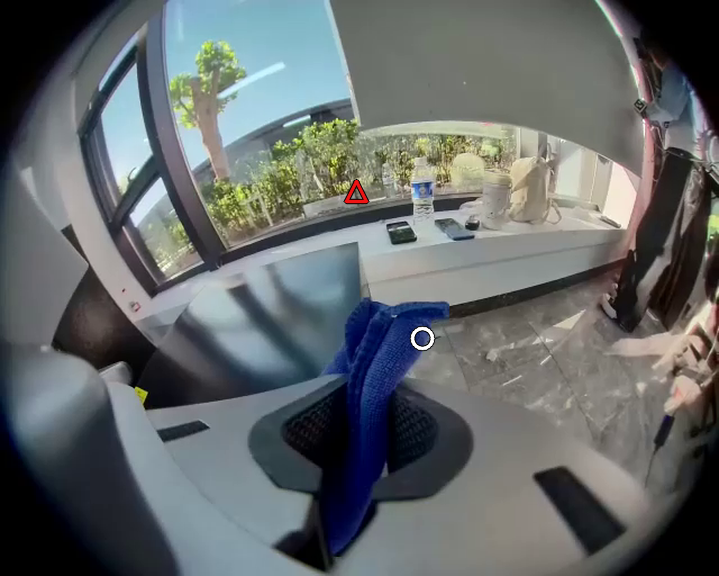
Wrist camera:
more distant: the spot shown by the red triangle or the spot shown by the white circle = spot shown by the red triangle
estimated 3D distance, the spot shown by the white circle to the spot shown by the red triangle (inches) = 30
